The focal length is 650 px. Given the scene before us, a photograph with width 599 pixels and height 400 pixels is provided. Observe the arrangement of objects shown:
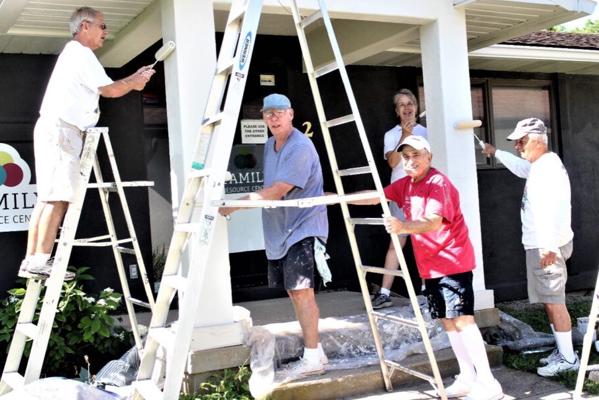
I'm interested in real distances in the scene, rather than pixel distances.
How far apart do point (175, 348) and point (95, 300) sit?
2.23 metres

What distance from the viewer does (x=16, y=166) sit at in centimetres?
591

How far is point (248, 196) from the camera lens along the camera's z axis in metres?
4.11

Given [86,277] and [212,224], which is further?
[86,277]

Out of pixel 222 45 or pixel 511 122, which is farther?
pixel 511 122

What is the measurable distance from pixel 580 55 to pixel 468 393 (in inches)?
206

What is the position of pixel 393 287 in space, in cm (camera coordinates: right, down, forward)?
(106, 99, 741)

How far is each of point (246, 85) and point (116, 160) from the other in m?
1.55

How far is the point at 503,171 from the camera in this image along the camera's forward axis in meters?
8.21

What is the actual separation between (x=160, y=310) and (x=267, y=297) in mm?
3315

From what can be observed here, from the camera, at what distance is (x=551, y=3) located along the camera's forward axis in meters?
5.65

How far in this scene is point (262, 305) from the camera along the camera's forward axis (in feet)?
21.1

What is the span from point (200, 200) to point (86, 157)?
762 millimetres

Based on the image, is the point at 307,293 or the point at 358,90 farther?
the point at 358,90

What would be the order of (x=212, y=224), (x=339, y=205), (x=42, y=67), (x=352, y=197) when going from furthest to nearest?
1. (x=339, y=205)
2. (x=42, y=67)
3. (x=352, y=197)
4. (x=212, y=224)

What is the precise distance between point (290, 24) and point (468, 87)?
1.97 meters

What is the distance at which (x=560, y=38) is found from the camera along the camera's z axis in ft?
29.6

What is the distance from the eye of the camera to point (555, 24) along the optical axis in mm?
6183

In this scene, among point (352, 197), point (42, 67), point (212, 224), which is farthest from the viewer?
point (42, 67)

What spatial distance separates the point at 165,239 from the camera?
6.65 metres

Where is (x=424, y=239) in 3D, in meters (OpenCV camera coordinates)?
(0.81, 0.26, 4.26)

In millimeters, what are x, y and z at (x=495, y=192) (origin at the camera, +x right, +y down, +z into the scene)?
(2434, -95, 8150)

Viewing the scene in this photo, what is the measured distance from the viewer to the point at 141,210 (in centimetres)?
647
